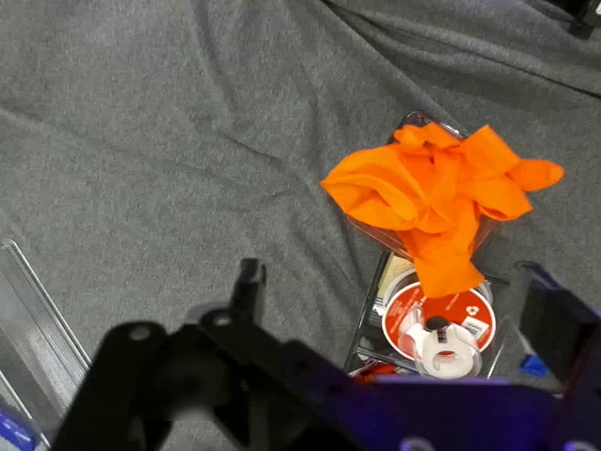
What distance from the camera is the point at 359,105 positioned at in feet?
1.464

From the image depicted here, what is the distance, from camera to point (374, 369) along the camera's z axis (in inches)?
18.37

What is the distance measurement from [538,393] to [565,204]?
1.324ft

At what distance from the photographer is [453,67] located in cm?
42.4

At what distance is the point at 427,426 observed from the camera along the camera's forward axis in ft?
0.245

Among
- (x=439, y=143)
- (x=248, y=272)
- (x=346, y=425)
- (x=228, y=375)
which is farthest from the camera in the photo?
(x=439, y=143)

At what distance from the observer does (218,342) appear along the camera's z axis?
0.106m

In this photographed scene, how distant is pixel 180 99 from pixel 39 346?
1.145 feet

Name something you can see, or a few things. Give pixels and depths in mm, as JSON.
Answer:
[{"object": "orange cloth", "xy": [443, 193], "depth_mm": 365}, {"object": "red ribbon spool", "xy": [437, 319], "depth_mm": 421}]

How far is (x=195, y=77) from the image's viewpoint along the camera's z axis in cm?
46.7

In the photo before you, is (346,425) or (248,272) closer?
(346,425)

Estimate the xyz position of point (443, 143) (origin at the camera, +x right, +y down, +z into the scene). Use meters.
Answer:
(0.123, -0.070, 0.395)

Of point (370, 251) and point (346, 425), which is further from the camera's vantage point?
point (370, 251)

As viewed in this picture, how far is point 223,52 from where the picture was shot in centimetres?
45.7

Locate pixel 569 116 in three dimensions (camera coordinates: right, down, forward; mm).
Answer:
(246, -100, 418)

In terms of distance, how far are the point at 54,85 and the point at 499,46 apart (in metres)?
0.449

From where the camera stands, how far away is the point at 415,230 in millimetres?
352

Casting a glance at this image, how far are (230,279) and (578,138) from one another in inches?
14.70
